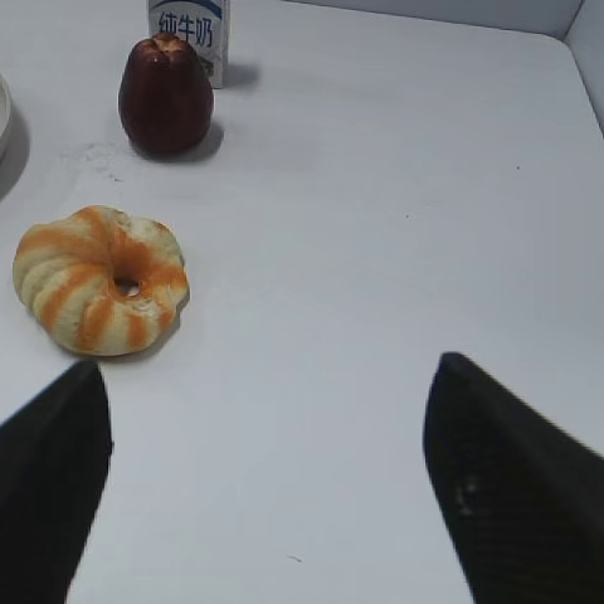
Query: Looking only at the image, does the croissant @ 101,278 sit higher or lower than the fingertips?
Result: higher
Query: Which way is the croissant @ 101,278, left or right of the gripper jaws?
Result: left
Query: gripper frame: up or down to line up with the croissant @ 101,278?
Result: down
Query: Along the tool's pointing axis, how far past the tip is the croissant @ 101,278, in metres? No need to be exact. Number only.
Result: 0.24
